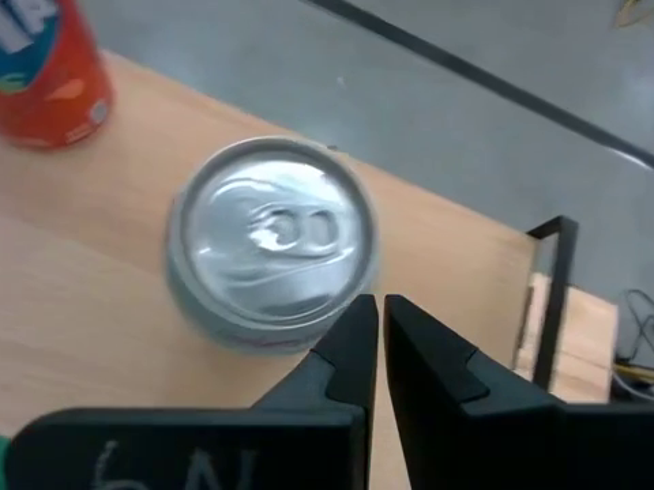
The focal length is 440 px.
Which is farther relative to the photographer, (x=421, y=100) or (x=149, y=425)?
(x=421, y=100)

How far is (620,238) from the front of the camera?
59.65 inches

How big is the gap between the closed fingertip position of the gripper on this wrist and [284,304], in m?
0.028

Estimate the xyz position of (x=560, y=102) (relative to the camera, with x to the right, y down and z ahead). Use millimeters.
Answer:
(884, -539, 1628)

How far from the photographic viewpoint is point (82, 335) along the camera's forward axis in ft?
0.706

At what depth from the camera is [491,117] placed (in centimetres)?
154.2

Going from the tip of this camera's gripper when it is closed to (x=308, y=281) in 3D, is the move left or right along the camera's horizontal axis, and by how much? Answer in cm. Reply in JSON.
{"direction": "left", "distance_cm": 2.0}

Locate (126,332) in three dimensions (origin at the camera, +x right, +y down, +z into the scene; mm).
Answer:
(-97, 43, 219)

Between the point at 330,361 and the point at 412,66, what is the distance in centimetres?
162.5

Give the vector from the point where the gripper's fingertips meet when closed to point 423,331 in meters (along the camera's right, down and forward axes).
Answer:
(0.003, -0.001, -0.026)

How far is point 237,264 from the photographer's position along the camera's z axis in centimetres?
11.8

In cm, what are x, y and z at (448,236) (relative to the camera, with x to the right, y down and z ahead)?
(7.4, -0.5, 26.7)

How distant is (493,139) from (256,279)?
1569 mm

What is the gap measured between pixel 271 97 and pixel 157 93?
1.195m

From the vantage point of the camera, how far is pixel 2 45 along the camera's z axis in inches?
6.38

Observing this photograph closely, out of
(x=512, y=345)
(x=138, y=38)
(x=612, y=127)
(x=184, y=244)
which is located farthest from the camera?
(x=612, y=127)

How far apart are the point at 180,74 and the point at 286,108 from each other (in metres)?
0.329

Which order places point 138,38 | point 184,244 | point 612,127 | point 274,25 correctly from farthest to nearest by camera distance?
1. point 612,127
2. point 274,25
3. point 138,38
4. point 184,244

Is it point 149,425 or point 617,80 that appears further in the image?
point 617,80

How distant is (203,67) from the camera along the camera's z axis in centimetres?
136.8

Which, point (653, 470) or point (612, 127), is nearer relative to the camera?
point (653, 470)

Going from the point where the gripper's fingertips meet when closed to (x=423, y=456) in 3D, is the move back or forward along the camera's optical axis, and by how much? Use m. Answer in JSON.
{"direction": "back", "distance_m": 0.033}

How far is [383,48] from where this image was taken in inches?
60.05

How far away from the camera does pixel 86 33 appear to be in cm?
19.8

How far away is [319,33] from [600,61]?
1.159 meters

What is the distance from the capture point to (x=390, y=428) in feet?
0.755

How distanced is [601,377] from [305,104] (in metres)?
1.188
